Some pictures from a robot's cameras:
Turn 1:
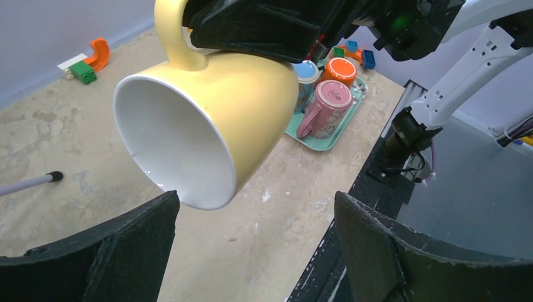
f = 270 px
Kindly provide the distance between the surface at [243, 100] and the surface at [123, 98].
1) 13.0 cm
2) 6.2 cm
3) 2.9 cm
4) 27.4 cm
2) 6.2 cm
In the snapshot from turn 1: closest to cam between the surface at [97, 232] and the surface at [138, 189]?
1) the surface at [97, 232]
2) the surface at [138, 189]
1) the surface at [97, 232]
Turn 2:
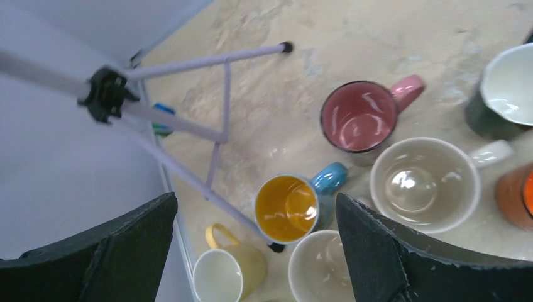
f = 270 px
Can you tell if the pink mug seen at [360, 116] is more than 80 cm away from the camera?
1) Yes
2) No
2) No
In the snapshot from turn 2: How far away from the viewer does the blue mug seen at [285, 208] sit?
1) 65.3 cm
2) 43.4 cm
2) 43.4 cm
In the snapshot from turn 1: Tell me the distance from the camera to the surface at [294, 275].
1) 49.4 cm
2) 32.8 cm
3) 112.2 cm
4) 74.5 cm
1) 49.4 cm
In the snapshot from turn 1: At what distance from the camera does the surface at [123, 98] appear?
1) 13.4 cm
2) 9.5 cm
1) 13.4 cm
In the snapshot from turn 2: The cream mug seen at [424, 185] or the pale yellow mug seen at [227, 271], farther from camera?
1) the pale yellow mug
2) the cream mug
1) the pale yellow mug
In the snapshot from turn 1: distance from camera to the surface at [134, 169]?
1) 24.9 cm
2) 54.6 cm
2) 54.6 cm
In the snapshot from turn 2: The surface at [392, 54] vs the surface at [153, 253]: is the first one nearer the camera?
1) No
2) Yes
1) No
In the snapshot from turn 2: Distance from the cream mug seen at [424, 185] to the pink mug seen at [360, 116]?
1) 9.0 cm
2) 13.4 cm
2) 13.4 cm
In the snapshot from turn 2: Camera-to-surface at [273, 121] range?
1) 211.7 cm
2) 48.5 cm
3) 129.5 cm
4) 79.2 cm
2) 48.5 cm
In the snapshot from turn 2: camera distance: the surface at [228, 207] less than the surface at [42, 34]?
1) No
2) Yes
2) Yes
